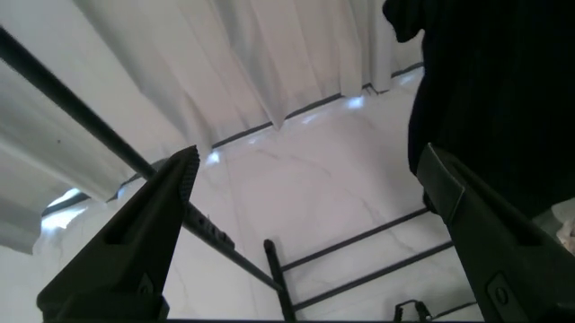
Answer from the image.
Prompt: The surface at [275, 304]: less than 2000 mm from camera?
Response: yep

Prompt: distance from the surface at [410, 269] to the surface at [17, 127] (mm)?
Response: 1534

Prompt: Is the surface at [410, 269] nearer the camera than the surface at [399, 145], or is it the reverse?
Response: surface at [410, 269]

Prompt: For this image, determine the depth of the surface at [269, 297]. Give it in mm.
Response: 1034

